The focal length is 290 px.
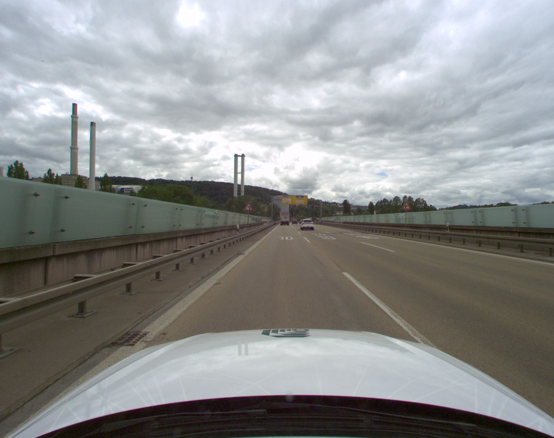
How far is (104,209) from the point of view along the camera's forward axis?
663cm

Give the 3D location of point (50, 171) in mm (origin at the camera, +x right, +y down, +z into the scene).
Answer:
(-53785, -11049, 69945)

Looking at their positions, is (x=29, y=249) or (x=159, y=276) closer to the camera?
(x=29, y=249)

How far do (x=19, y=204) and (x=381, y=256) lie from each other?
11.5 metres

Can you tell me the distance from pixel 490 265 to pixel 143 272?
33.3ft

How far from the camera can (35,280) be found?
190 inches

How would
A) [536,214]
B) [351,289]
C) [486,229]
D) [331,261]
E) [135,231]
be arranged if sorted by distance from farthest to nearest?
[486,229]
[536,214]
[331,261]
[135,231]
[351,289]

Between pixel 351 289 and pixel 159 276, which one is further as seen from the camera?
pixel 159 276

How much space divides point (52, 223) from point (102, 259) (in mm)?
1656

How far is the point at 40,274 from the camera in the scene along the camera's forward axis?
4.91 metres

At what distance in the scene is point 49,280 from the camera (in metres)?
5.14

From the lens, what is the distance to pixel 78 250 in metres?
5.65

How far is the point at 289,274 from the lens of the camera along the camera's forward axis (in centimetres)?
834

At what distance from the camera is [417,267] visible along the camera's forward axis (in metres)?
9.15

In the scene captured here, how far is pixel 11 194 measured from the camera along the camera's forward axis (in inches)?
172

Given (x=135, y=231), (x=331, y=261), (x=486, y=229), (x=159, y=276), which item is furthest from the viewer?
(x=486, y=229)

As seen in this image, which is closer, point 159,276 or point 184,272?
point 159,276

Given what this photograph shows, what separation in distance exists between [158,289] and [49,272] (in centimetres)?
191

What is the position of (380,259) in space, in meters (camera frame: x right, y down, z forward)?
(4.02, 1.53, 11.21)

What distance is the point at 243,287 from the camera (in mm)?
6601

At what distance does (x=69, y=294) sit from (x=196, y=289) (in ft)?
9.60

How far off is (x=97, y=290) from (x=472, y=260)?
1162 cm

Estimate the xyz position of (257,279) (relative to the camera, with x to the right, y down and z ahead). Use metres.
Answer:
(-0.51, 1.56, 7.64)
